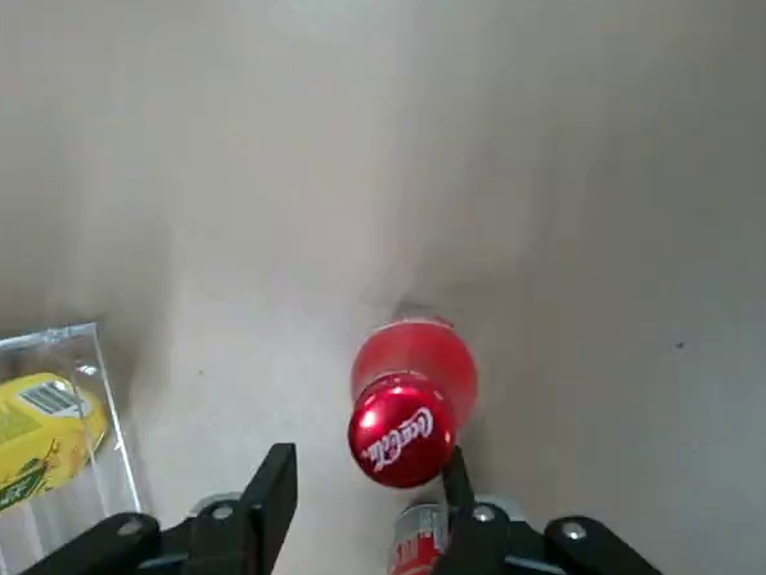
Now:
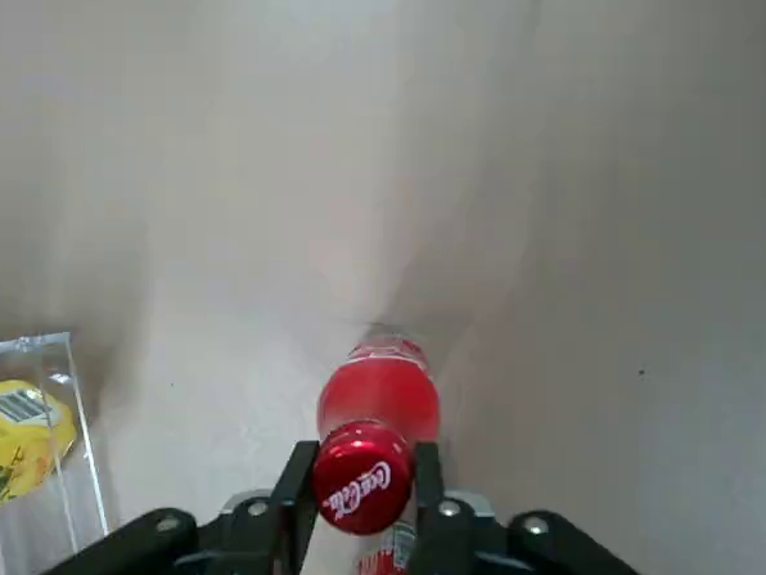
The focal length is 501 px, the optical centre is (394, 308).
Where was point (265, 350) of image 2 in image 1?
[293, 335]
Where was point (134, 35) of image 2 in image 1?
[147, 14]
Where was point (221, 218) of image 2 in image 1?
[244, 201]
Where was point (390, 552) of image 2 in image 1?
[429, 534]
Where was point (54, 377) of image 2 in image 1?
[82, 369]
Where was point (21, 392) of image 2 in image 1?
[51, 385]
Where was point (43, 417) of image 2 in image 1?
[74, 409]
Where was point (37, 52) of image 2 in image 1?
[50, 36]
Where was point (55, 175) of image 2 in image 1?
[74, 164]
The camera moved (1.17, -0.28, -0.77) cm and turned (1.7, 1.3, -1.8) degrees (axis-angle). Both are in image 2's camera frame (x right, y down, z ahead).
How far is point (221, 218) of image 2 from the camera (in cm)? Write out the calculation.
Match in image 1: (244, 201)
Lens distortion: small
Corrected for the turn = (244, 201) rotated by (-1.7, -1.3, 1.8) degrees = (236, 211)
Parallax in x = 236 − 221 = 15 px
Pixels from centre = 236 − 394 = -158 px
Depth = (focal length × move right − pixels from centre × move ahead) / parallax = (501 × 1.17 − (-158) × (-0.77)) / 15 = (586.17 − 121.66) / 15 = 464.51 / 15 = 31.0 cm
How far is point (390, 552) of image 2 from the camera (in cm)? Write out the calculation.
Match in image 1: (429, 534)
Lens distortion: small
Corrected for the turn = (429, 534) rotated by (-1.7, -1.3, 1.8) degrees = (411, 553)
Parallax in x = 411 − 390 = 21 px
Pixels from centre = 411 − 394 = 17 px
Depth = (focal length × move right − pixels from centre × move ahead) / parallax = (501 × 1.17 − 17 × (-0.77)) / 21 = (586.17 − (-13.09)) / 21 = 599.26 / 21 = 28.5 cm
